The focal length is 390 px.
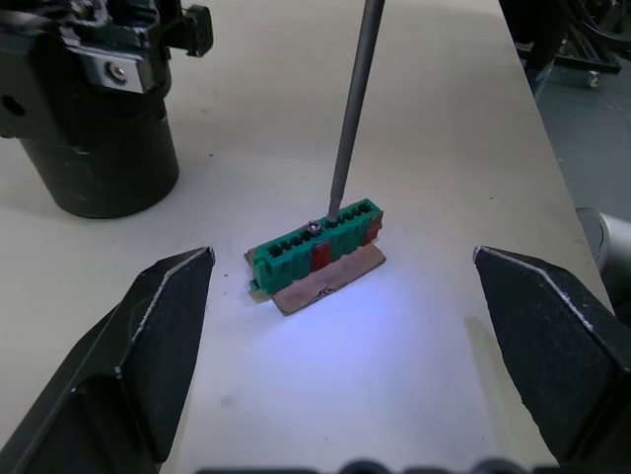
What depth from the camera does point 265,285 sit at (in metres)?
0.121

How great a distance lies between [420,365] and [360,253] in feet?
0.141

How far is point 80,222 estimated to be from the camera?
14.4cm

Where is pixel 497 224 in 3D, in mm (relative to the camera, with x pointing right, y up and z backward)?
(75, 4, -159)

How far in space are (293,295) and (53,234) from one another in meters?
0.090

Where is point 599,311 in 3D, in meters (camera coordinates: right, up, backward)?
(0.050, -0.014, -0.067)

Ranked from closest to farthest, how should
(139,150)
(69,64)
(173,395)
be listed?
1. (173,395)
2. (69,64)
3. (139,150)

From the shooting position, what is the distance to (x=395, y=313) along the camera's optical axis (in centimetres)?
12.8

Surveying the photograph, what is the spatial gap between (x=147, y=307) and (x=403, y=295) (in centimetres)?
8.9

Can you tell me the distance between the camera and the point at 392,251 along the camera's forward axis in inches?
5.78

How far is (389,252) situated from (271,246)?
0.049 meters

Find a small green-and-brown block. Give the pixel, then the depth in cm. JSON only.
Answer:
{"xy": [316, 247], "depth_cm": 12.4}

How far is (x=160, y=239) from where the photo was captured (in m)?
0.141

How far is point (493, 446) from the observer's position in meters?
0.101

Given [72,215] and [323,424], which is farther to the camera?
[72,215]

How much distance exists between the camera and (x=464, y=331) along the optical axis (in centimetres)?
12.6

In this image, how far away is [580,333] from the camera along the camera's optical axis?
0.065 m

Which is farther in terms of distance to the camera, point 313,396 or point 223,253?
point 223,253
